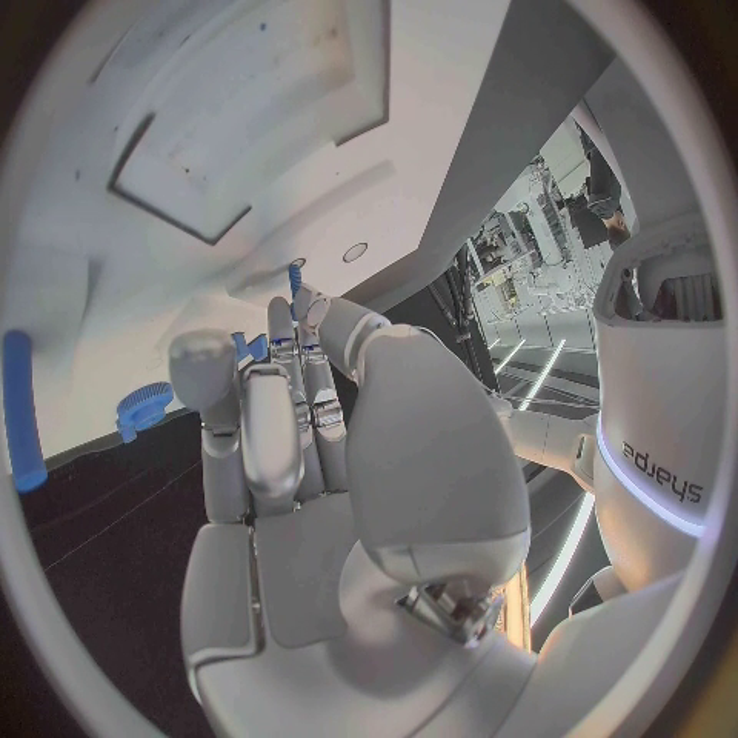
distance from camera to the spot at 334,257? approximately 14.8 centimetres
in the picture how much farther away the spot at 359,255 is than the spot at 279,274 approximately 4.4 centimetres
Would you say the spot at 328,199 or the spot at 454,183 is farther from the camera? the spot at 454,183
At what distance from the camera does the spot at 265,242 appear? approximately 9.2 centimetres
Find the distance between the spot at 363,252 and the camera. approximately 17.0 centimetres
